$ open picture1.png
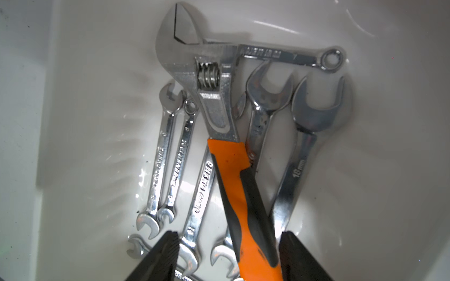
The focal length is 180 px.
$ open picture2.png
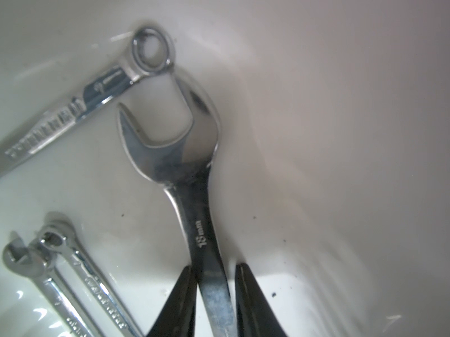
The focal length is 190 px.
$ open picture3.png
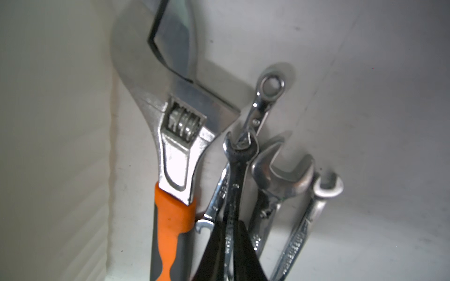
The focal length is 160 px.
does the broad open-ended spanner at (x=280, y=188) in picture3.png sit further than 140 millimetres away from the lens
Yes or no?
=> no
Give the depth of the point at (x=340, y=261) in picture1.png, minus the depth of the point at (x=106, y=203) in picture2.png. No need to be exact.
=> 52 millimetres
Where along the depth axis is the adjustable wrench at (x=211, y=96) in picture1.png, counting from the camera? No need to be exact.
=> 108 millimetres
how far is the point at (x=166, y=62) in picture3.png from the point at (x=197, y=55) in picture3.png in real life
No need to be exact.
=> 13 millimetres
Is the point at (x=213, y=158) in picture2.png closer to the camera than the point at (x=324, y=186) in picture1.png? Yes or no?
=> yes
